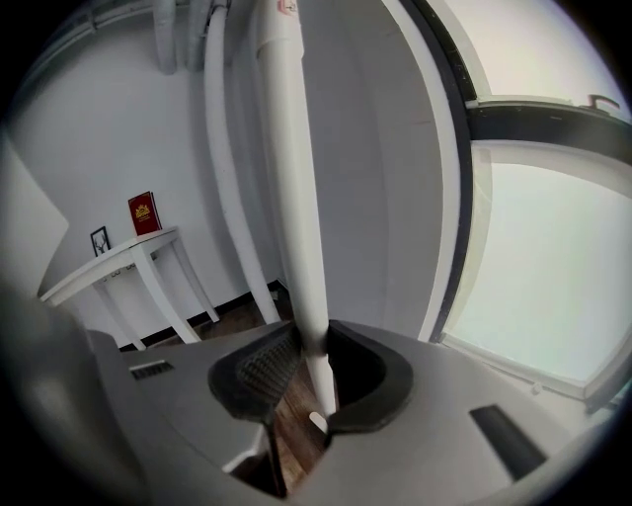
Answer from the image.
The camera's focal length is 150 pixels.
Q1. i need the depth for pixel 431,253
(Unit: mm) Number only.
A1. 200

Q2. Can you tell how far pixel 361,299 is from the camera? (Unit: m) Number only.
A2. 0.406

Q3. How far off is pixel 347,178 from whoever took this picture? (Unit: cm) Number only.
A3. 30.1

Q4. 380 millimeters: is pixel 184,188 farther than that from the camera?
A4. yep

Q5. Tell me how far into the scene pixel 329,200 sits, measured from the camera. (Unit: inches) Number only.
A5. 14.9

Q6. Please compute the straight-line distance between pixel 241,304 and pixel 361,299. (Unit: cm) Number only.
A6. 105.7

